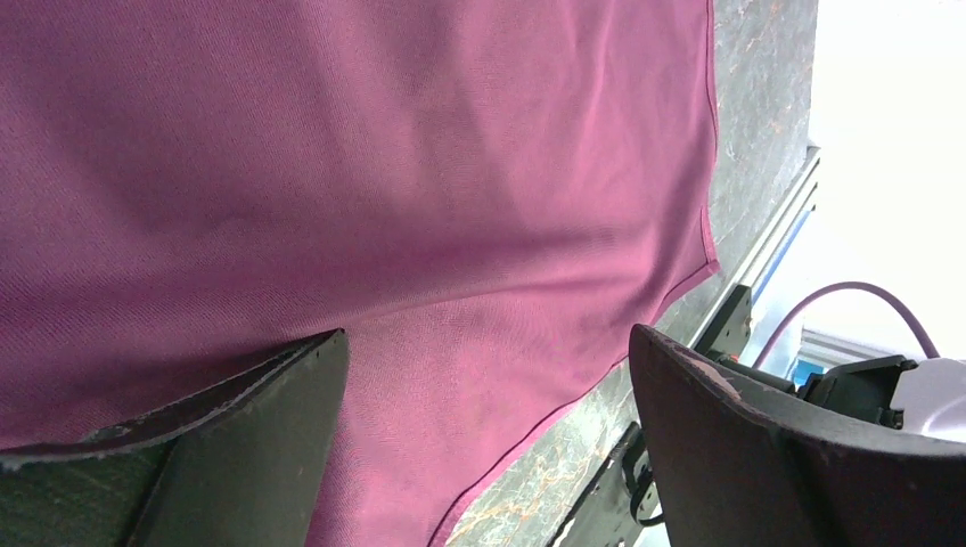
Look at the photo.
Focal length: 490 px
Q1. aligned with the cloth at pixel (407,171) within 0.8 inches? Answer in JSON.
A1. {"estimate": false}

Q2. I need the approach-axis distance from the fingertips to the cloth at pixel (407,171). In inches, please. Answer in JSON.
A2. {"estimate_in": 1.6}

